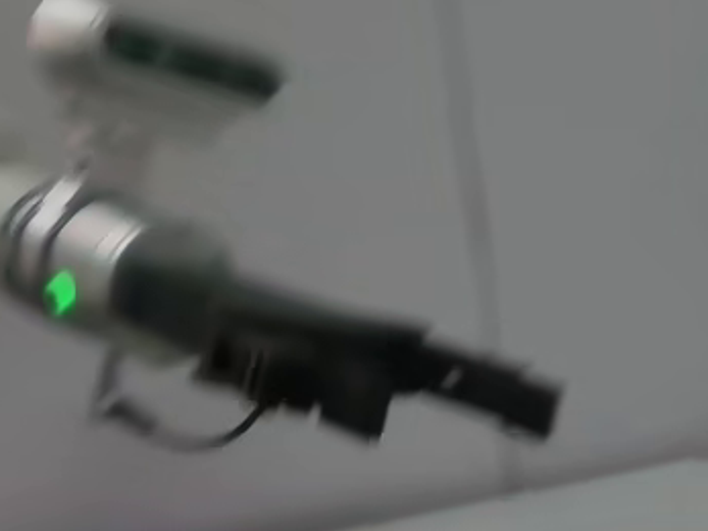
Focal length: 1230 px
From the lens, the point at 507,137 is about 86cm away.
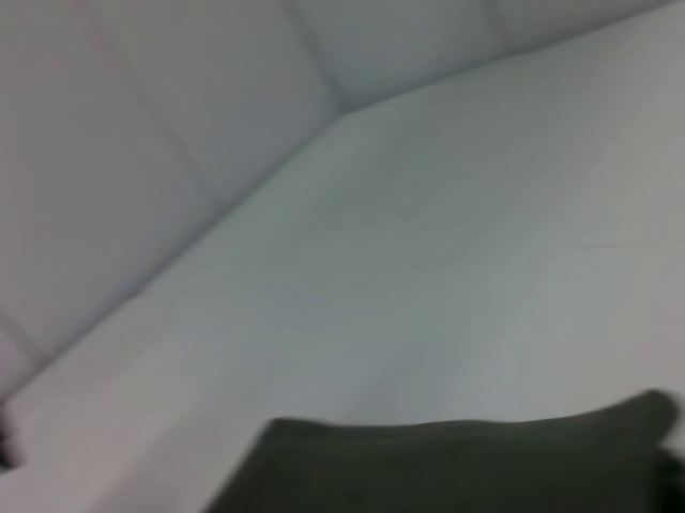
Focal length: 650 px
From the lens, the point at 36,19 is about 93cm away.
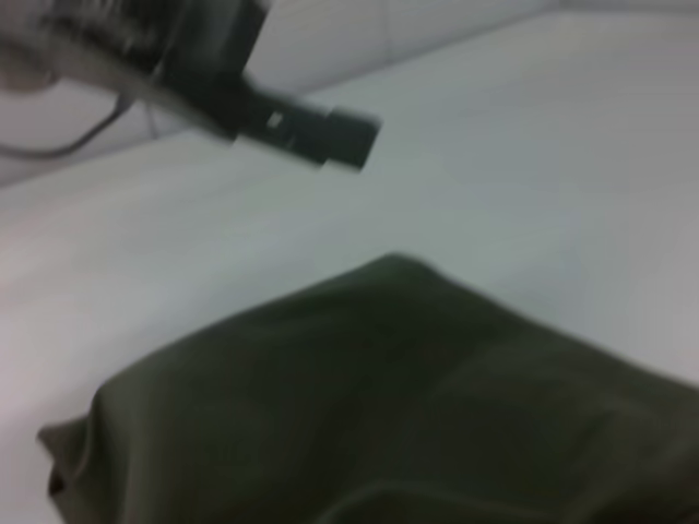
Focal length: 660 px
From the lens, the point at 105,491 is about 30cm away.
